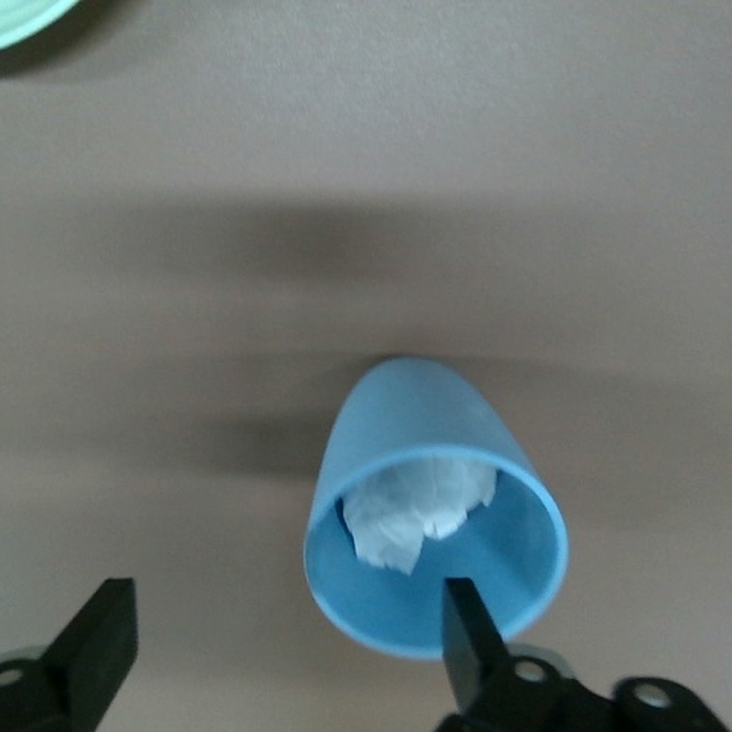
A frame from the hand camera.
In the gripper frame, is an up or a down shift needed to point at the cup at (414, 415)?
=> up
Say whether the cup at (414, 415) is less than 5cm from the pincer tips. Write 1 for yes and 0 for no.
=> 0
